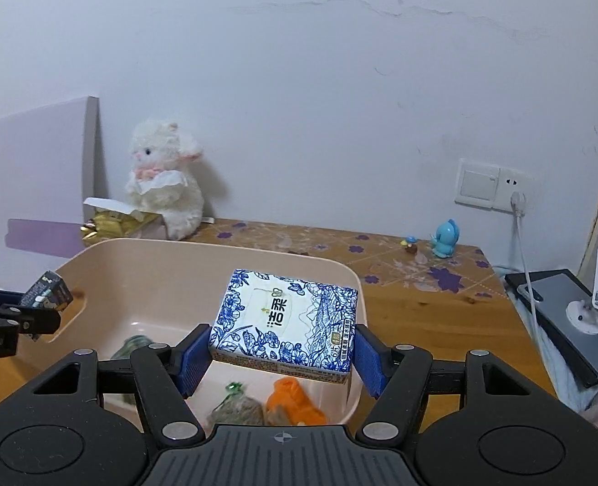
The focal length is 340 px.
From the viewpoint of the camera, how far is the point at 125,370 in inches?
3.30

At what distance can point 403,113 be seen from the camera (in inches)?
22.89

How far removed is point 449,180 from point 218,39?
528 millimetres

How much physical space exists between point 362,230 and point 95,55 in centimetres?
72.8

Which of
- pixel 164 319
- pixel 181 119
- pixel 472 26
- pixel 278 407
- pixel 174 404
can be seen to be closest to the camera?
pixel 174 404

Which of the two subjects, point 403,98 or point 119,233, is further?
point 403,98

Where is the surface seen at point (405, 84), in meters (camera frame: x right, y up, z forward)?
(0.197, 0.292, 0.558)

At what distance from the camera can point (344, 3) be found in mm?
507

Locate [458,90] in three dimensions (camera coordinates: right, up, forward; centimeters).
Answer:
(30.2, 28.7, 54.3)

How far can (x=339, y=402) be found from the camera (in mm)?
266

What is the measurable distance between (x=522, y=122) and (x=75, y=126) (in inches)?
37.47

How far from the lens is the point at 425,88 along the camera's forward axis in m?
0.554

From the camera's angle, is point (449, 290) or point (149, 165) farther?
point (149, 165)

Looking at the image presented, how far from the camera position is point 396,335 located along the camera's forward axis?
409 millimetres

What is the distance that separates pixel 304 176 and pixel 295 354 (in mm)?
567

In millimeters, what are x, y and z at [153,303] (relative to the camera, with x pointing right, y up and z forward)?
(-177, -73, 382)

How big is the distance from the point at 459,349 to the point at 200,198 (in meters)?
0.539

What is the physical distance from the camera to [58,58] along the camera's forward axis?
0.602 metres

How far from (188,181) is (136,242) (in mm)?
300

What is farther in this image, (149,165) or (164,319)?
(149,165)

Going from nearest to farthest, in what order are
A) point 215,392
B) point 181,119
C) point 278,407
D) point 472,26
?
point 278,407 < point 215,392 < point 472,26 < point 181,119

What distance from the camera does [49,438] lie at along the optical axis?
4.3cm

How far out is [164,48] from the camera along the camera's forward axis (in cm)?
58.0
